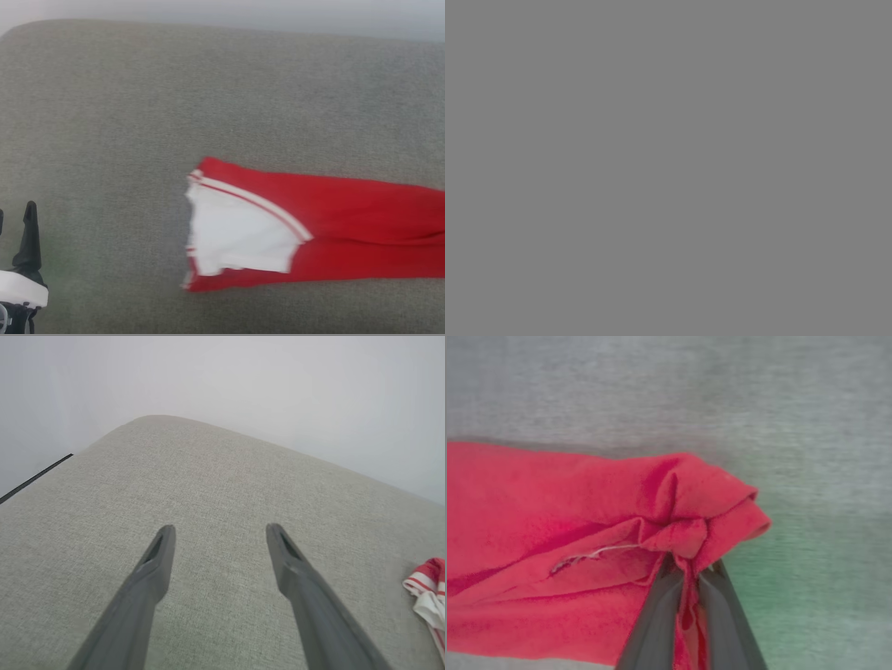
| the point at <885, 379> depth | 100 mm |
| the point at <808, 446> depth | 106 mm |
| the point at <889, 509> depth | 101 mm |
| the point at <819, 469> depth | 106 mm |
| the point at <601, 443> depth | 123 mm |
| the point at <889, 605> depth | 103 mm |
| the point at <540, 366> z-depth | 128 mm |
